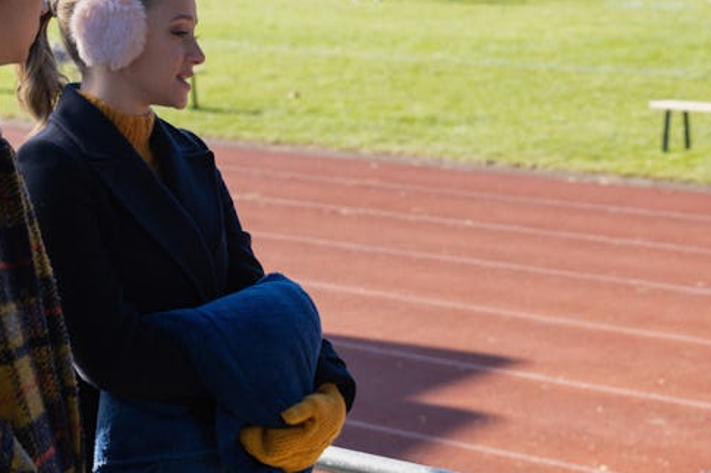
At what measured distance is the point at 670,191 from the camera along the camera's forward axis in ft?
43.6

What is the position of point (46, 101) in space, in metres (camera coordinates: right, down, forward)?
(-0.54, -0.23, 2.85)

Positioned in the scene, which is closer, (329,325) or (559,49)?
(329,325)

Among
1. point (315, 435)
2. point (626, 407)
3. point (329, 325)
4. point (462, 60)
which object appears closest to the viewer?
point (315, 435)

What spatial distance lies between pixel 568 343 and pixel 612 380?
69cm

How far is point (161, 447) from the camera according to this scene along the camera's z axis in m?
2.49

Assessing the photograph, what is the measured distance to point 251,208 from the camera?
12.6 meters

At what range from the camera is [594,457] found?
22.1 feet

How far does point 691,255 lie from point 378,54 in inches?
488

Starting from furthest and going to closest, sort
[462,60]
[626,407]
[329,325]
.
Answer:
[462,60] > [329,325] > [626,407]

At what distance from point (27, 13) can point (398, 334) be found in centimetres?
671

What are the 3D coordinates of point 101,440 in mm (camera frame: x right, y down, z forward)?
(-387, 311, 2501)

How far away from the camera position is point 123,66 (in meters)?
2.64

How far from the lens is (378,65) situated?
21.7 metres

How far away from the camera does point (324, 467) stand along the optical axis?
2.76 m

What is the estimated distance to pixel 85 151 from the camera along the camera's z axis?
2.53 meters

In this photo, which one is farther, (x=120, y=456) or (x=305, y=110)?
(x=305, y=110)

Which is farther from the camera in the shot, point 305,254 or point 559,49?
point 559,49

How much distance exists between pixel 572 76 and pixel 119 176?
1810cm

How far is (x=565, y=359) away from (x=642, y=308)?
1197mm

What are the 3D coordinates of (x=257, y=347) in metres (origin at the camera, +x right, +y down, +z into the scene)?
(-0.15, 0.17, 2.47)

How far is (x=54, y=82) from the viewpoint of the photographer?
9.28 feet

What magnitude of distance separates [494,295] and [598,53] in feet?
42.0
